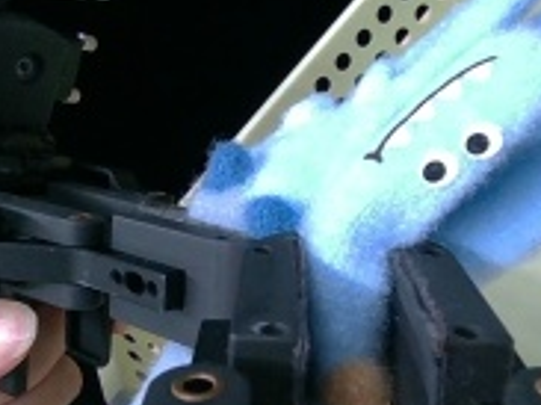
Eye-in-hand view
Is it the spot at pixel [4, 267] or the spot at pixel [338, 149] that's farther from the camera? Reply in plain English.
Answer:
That would be the spot at pixel [4, 267].
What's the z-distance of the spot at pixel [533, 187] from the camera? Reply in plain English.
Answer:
Looks like 0.087 meters.
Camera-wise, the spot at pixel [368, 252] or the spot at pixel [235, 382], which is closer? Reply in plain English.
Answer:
The spot at pixel [235, 382] is closest.
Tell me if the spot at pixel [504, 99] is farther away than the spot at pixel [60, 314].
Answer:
No
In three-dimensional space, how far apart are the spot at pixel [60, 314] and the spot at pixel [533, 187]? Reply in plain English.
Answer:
~0.137 meters
